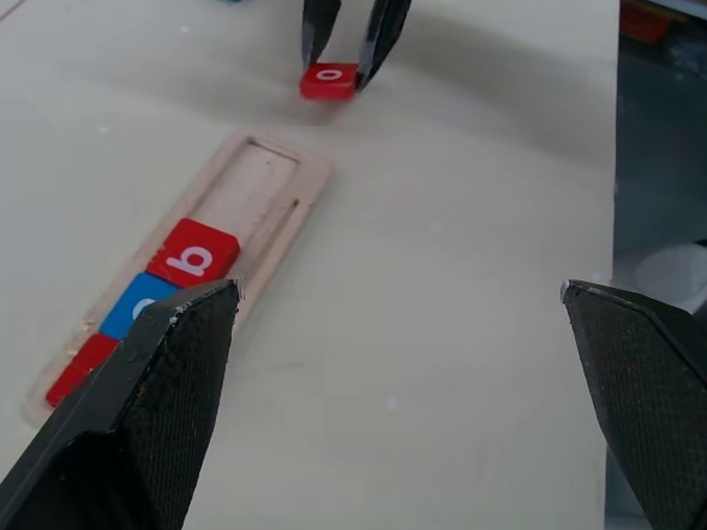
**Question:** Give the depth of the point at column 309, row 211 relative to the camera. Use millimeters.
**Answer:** 231 mm, roughly.

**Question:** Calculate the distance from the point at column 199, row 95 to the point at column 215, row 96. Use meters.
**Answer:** That's roughly 0.008 m.

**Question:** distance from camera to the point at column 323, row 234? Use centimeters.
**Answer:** Approximately 22.7 cm.

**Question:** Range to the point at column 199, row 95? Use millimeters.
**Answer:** Somewhere near 252 mm.

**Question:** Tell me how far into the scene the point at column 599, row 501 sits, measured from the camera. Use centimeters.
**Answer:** The camera is 18.5 cm from the point at column 599, row 501.

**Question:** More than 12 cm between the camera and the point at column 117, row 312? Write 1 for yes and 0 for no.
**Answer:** 1

